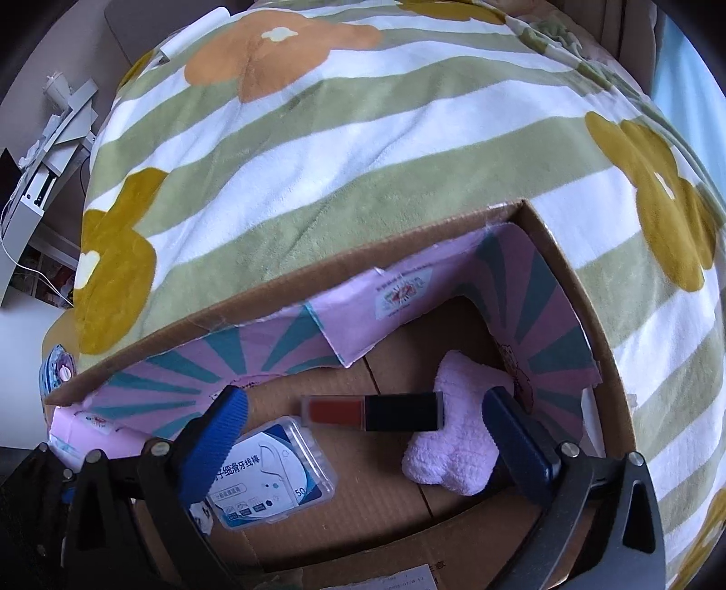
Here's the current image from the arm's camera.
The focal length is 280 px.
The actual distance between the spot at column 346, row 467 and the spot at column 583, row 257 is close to 23.5 cm.
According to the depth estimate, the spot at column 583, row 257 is 16.5 cm from the camera.
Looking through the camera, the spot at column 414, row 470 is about 13.3 cm away.
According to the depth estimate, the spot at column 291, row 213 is 20.5 cm from the camera.
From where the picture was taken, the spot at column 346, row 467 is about 16.2 cm away.
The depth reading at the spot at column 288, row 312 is 9.7 cm.
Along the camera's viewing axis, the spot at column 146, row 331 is 18.9 cm out.
